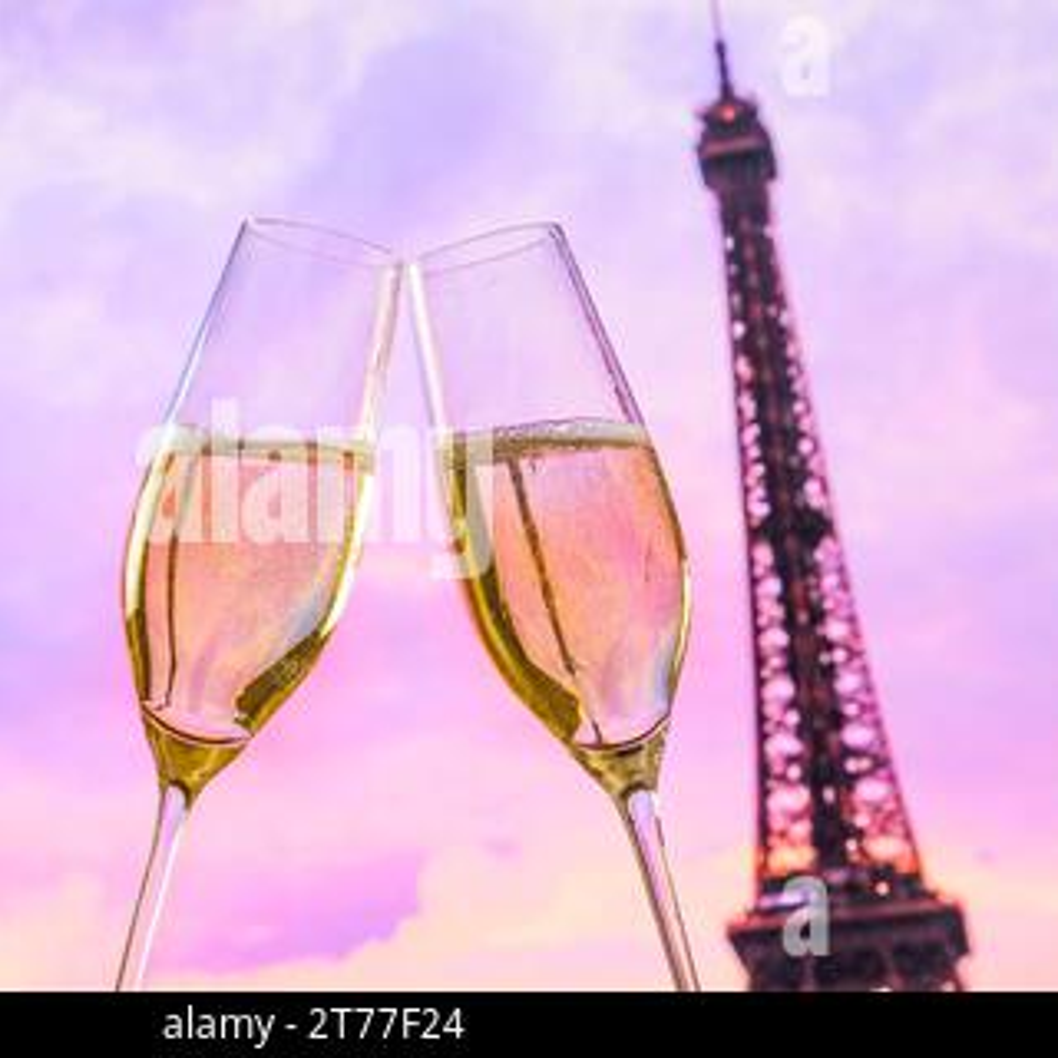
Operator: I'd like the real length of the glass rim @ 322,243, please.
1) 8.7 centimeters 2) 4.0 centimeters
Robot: 2
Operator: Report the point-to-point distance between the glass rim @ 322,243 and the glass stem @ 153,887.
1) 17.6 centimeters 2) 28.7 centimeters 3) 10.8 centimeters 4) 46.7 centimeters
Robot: 1
